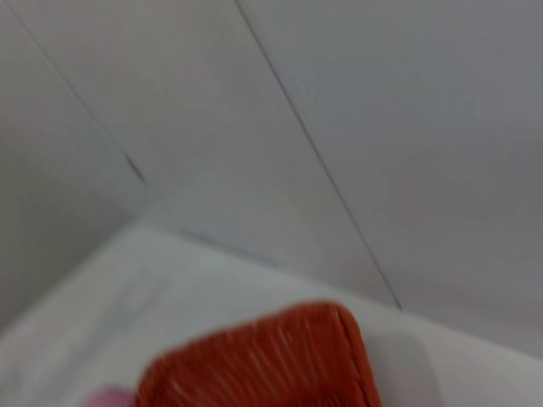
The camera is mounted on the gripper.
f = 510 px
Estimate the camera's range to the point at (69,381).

Around 0.720 metres.

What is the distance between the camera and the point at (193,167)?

Around 0.629 metres.

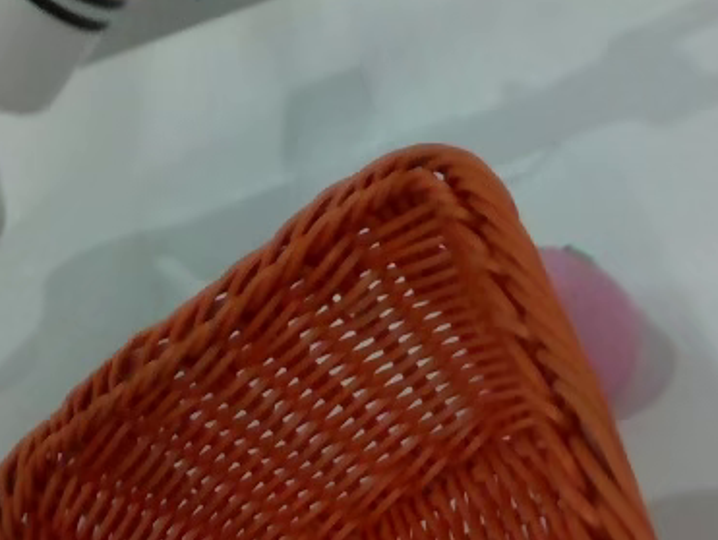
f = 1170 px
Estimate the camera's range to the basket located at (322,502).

Around 0.473 metres.

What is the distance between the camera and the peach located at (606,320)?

Around 0.458 metres.

